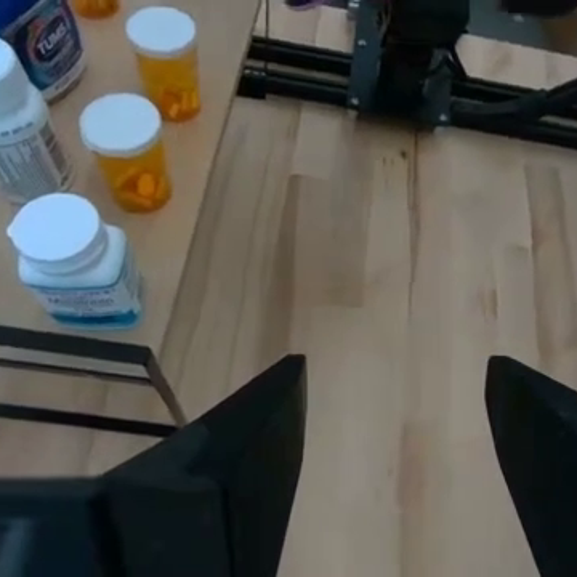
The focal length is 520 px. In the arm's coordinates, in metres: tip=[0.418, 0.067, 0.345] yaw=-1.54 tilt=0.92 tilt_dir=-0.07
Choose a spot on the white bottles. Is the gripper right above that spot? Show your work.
White bottles: pixel (74, 255)
Spot straight below the gripper: (314, 556)
Offset right in the picture ≈ -0.131 m
Offset up in the picture ≈ 0.103 m
Picture right, in the arm's axes = (cos(yaw), sin(yaw)) = (cos(-1.54), sin(-1.54)) = (0.031, -1.000)
Picture up, in the arm's axes = (-sin(yaw), cos(yaw)) = (1.000, 0.031)
Move = offset right · picture right + offset up · picture up = -0.131 · (0.031, -1.000) + 0.103 · (1.000, 0.031) = (0.099, 0.134) m
Target = tip + move = (0.418, 0.067) + (0.099, 0.134) = (0.517, 0.201) m
Distance to move = √(0.099² + 0.134²) = 0.167 m
Lined up (within 0.02 m)? 0.167 ≥ 0.02, so no
